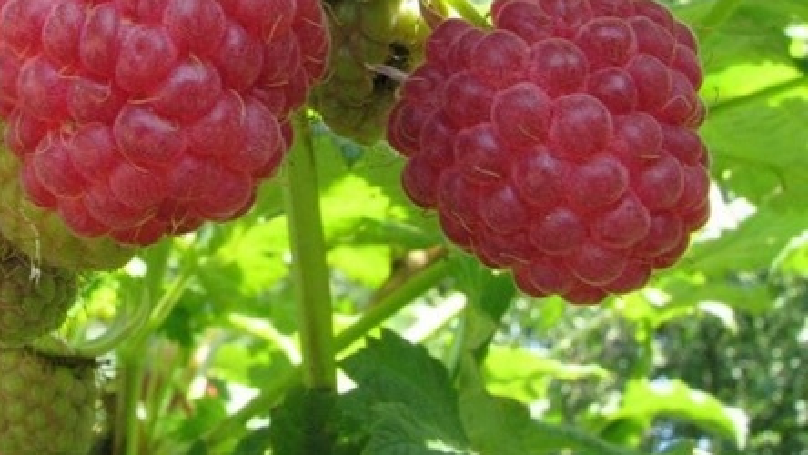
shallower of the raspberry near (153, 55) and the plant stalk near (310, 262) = The raspberry
